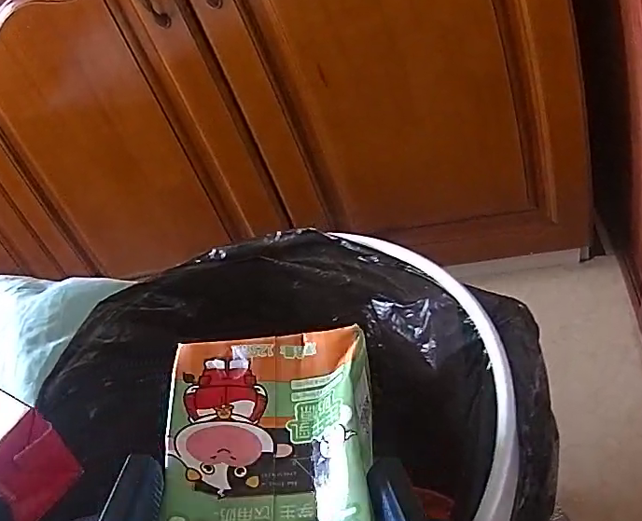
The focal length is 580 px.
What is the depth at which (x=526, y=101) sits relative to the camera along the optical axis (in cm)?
69.6

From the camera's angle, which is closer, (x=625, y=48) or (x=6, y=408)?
(x=6, y=408)

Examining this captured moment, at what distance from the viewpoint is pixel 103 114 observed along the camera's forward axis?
0.771 m

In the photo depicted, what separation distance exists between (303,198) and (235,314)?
1.910 ft

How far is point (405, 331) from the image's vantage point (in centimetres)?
23.9

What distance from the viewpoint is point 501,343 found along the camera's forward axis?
0.174 meters

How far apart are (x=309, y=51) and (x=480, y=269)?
0.438 metres

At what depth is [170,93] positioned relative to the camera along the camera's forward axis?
0.743m

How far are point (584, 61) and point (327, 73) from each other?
347 mm

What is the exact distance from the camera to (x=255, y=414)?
0.125m

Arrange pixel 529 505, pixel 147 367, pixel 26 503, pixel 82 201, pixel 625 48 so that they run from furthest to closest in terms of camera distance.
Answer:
pixel 82 201 > pixel 625 48 > pixel 147 367 > pixel 529 505 > pixel 26 503

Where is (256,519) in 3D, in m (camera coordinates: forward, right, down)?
(0.104, -0.012, 0.051)

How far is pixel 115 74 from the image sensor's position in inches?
28.55

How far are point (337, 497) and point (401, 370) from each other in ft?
0.488

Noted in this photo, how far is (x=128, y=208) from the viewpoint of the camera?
0.882m

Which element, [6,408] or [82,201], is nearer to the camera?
[6,408]

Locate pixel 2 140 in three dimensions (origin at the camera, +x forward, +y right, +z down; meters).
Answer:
(0.811, -0.504, -0.207)

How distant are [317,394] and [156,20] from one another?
2.158 ft

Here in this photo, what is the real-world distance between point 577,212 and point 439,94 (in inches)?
10.79

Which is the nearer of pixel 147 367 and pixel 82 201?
pixel 147 367

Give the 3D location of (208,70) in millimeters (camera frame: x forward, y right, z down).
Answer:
(716, -141, -252)

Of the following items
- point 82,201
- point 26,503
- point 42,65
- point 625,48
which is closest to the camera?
point 26,503

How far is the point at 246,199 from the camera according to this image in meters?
0.852
